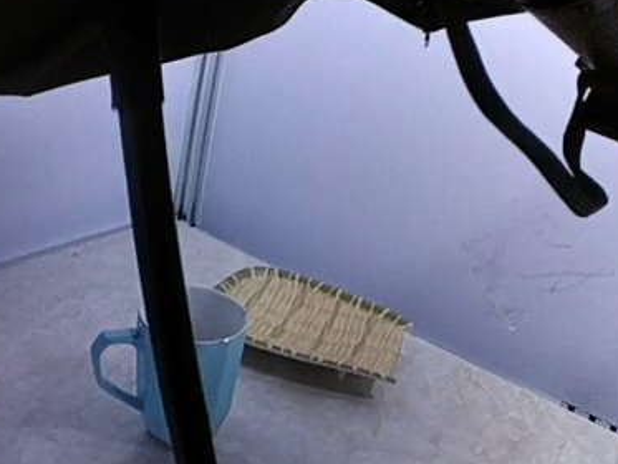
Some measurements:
Prompt: the depth at the surface at (42, 216), in mm? Roughly is fine. Leave out the unit.
Response: 706

Prompt: Please report the distance between the lens and the surface at (43, 449). Use mm. Roughly is fine. Leave out the unit.
Response: 397

Prompt: depth of the surface at (380, 333)
Use mm. Roughly is fine. Leave out the unit.
Response: 631

Prompt: If you measured straight from the surface at (380, 333) to the surface at (602, 289) with a ruler, what would you get, in mm? Roughly is fine. Leave out the unit.
Response: 276

Prompt: Please compare the surface at (602, 289) and the surface at (242, 171) and say which is nearer to the camera.
Response: surface at (602, 289)

Prompt: Which one is more in the foreground, the surface at (75, 115) or the surface at (310, 135)?
Response: surface at (75, 115)

Prompt: Say how far the surface at (75, 115) is from the surface at (310, 135). Use mm. Roughly is fine. Leave out the unit.
Response: 317

Prompt: Distance of the surface at (42, 216) relative to the surface at (242, 171), in mm? Roughly is fine. Leave out the unit.
Response: 309

